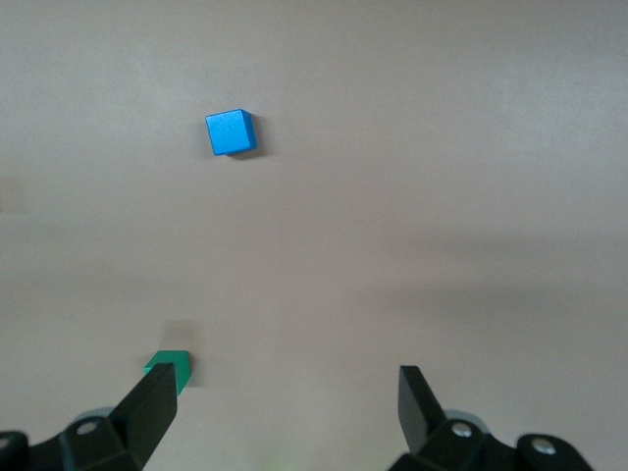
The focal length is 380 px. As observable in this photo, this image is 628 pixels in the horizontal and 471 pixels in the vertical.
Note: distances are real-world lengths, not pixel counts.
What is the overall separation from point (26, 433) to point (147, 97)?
1.992ft

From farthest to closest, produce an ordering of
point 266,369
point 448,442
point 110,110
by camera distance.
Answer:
point 266,369 > point 110,110 > point 448,442

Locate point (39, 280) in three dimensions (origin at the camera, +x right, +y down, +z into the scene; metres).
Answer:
(-0.429, 0.067, 0.583)

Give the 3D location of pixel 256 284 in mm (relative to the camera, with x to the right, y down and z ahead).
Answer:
(-90, 71, 573)

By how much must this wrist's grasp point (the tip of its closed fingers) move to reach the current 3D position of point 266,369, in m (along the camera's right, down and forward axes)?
(-0.069, 0.152, 0.443)

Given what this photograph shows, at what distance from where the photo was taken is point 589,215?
0.535m

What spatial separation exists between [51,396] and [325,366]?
46.4 centimetres

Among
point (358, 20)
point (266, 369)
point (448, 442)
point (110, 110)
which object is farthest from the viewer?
point (266, 369)

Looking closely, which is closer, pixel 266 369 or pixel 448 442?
pixel 448 442

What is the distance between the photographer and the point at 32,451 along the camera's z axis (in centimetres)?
10.2

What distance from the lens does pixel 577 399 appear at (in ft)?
1.976

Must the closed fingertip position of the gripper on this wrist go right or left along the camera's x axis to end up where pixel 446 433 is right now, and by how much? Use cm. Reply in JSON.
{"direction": "right", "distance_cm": 4.7}

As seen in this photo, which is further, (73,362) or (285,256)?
(73,362)

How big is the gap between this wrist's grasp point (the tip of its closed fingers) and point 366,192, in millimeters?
401

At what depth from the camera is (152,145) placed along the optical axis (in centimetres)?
53.1

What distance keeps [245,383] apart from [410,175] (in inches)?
16.33

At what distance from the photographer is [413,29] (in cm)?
48.7

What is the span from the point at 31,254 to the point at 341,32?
0.557 metres

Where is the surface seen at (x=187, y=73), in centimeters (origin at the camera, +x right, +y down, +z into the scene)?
(-17.3, -22.1, 50.7)

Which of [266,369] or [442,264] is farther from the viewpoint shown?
[266,369]

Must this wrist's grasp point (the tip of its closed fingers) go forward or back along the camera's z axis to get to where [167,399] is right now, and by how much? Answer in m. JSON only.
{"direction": "back", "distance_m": 0.019}

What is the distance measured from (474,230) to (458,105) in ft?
0.573

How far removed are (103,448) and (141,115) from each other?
1.677 feet

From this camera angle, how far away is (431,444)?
10.1cm

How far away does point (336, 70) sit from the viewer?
50.1 cm

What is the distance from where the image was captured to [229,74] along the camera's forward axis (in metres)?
0.506

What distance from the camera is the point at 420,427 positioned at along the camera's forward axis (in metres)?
0.119
